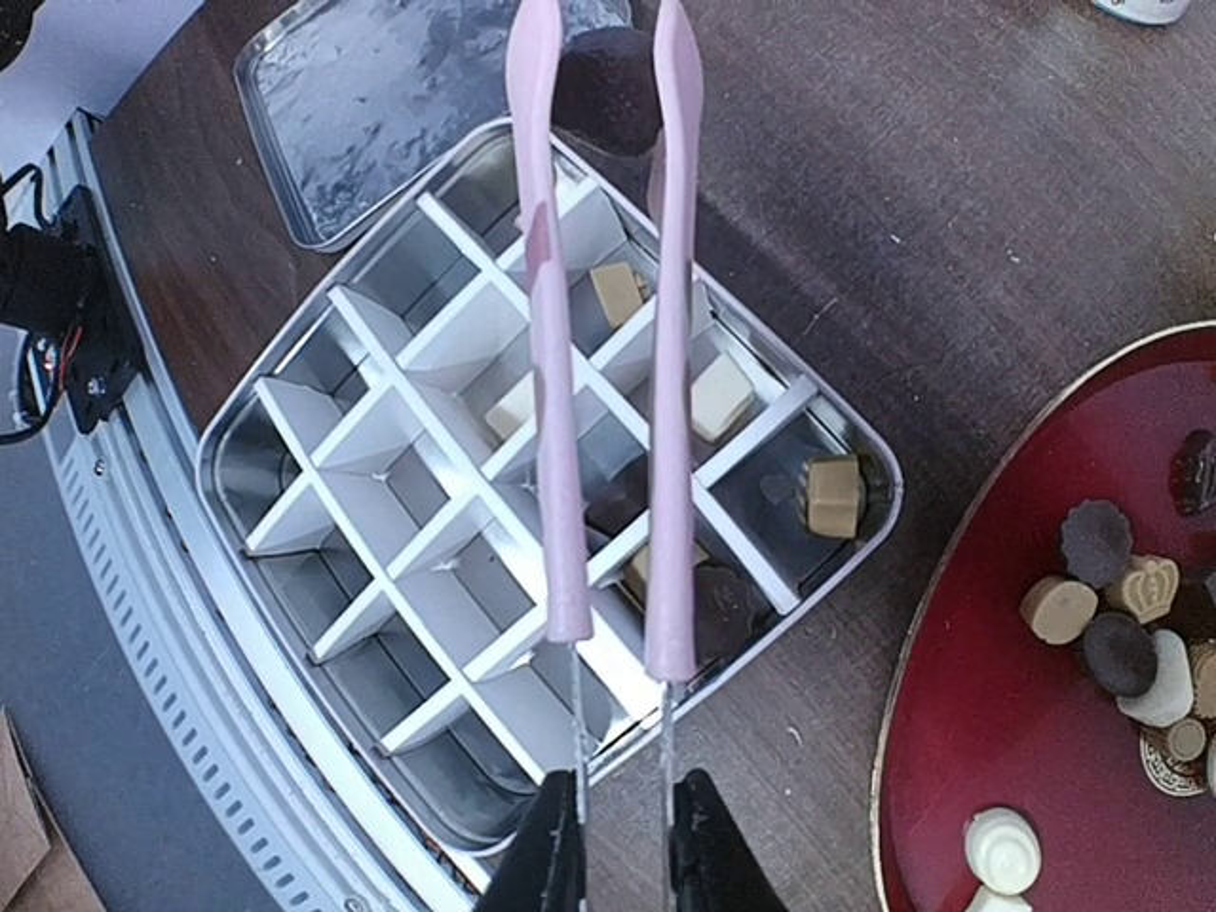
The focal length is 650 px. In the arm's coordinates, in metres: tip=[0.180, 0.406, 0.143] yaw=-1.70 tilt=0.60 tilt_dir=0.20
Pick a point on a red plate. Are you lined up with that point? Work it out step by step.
Red plate: at (998, 721)
Going straight down, the gripper lands at: (687, 695)
Offset right in the image ≈ 0.107 m
Offset up in the image ≈ -0.029 m
Image right, in the arm's axes = (cos(yaw), sin(yaw)) = (cos(-1.70), sin(-1.70)) = (-0.129, -0.992)
Image up, in the arm's axes = (-sin(yaw), cos(yaw)) = (0.992, -0.129)
Move = offset right × image right + offset up × image up = 0.107 × (-0.129, -0.992) + (-0.029) × (0.992, -0.129) = (-0.043, -0.102) m
New position = tip + move = (0.180, 0.406) + (-0.043, -0.102) = (0.137, 0.304) m
Distance to move = √((-0.043)² + (-0.102)²) = 0.111 m
Lined up (within 0.02 m)? 0.111 ≥ 0.02, so no
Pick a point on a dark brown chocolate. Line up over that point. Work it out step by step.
Dark brown chocolate: at (1116, 646)
Going straight down, the gripper lands at: (687, 695)
Offset right in the image ≈ 0.146 m
Offset up in the image ≈ -0.002 m
Image right, in the arm's axes = (cos(yaw), sin(yaw)) = (cos(-1.70), sin(-1.70)) = (-0.129, -0.992)
Image up, in the arm's axes = (-sin(yaw), cos(yaw)) = (0.992, -0.129)
Move = offset right × image right + offset up × image up = 0.146 × (-0.129, -0.992) + (-0.002) × (0.992, -0.129) = (-0.021, -0.145) m
New position = tip + move = (0.180, 0.406) + (-0.021, -0.145) = (0.159, 0.261) m
Distance to move = √((-0.021)² + (-0.145)²) = 0.147 m
Lined up before the move (within 0.02 m)? 0.147 ≥ 0.02, so no
